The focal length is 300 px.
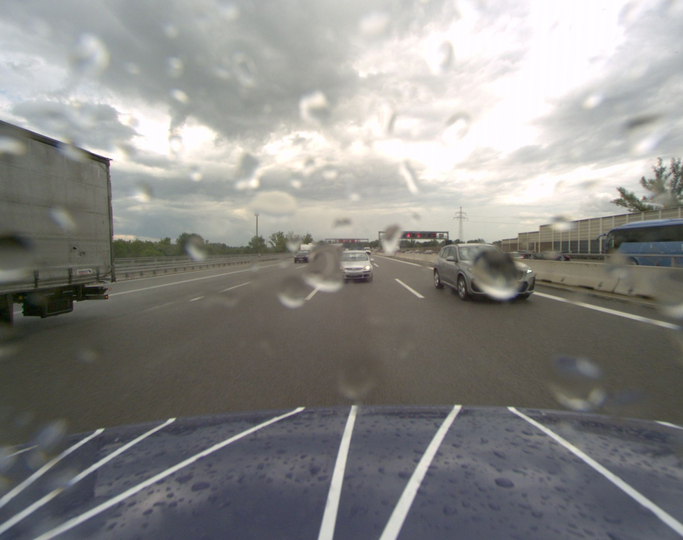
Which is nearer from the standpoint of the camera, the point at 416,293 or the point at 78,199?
the point at 78,199

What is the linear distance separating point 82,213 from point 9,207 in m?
1.47

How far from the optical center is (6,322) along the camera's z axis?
5.96 meters

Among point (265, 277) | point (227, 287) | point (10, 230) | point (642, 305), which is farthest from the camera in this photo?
point (265, 277)

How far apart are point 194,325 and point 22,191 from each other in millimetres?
4062

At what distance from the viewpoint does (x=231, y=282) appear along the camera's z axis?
16.9 metres

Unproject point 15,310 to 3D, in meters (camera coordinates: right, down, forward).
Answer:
(-6.09, 0.73, 6.07)

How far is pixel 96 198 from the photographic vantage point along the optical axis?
302 inches

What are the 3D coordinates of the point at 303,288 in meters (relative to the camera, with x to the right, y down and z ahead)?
(-1.58, 0.76, 13.37)

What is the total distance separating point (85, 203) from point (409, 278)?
13.1 m

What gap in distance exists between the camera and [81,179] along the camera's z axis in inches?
285

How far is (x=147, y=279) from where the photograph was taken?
20154 mm

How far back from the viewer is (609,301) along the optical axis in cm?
837

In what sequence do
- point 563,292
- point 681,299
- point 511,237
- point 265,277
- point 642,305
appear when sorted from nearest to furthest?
point 681,299, point 642,305, point 563,292, point 265,277, point 511,237

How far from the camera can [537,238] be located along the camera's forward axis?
55.2 m

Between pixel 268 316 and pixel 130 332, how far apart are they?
9.40 ft

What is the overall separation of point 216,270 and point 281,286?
15971mm

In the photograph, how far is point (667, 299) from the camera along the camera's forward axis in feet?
22.3

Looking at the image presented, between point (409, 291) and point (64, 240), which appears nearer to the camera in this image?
point (64, 240)

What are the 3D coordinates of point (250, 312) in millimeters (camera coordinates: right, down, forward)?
(-2446, 1133, 8529)

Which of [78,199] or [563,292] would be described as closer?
[78,199]

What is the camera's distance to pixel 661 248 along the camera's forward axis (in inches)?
777

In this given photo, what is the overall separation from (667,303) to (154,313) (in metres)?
12.9
